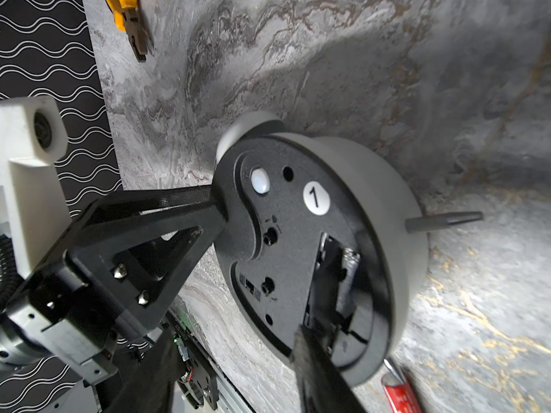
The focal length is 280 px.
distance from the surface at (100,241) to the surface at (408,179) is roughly 155 mm
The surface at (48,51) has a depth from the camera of 485 mm.
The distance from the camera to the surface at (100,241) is 133 mm.
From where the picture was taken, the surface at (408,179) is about 139 mm away.
